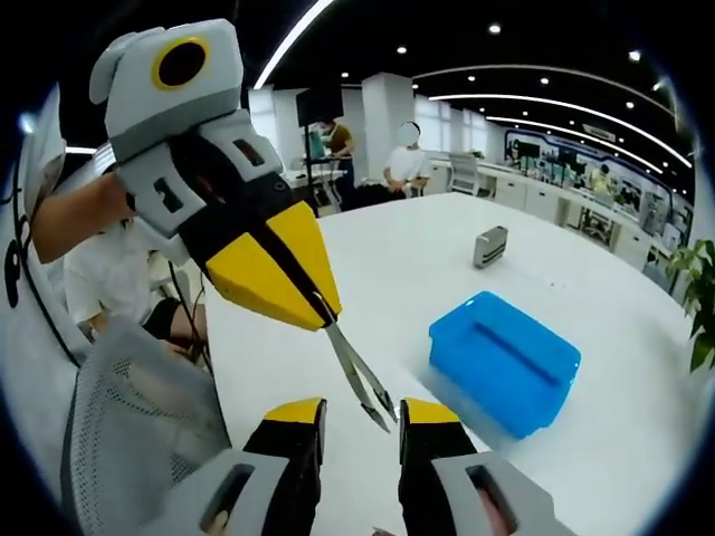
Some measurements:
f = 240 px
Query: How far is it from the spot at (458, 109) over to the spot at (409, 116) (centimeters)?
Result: Around 236.0 centimeters.
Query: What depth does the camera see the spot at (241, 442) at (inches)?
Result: Around 7.1 inches.
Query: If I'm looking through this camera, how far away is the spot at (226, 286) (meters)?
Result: Around 0.072 meters.
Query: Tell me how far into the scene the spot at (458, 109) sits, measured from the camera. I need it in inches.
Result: Around 161.1 inches.
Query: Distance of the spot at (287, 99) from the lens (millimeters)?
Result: Around 3148 millimeters.
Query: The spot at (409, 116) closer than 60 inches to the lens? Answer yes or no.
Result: No.
